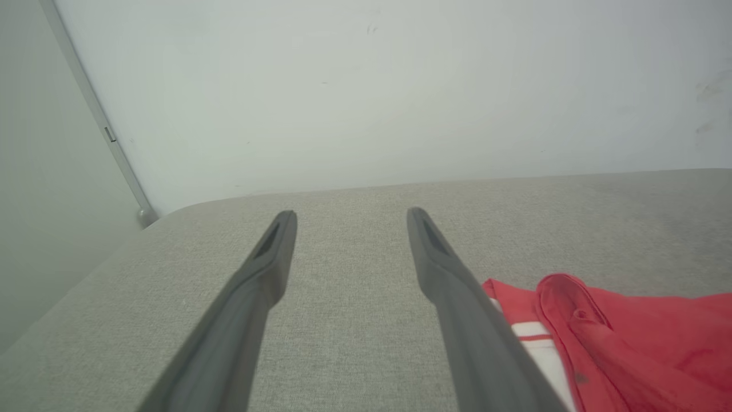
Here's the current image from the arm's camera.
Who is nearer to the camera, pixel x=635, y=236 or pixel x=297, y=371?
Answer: Pixel x=297, y=371.
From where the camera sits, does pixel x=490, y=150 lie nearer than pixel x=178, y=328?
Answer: No.
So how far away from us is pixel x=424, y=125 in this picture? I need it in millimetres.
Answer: 649 millimeters.
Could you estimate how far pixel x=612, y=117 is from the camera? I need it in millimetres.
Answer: 616 millimeters.
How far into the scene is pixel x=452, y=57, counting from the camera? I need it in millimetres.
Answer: 584 millimeters.
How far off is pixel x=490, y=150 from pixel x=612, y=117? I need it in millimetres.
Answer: 273 millimeters.
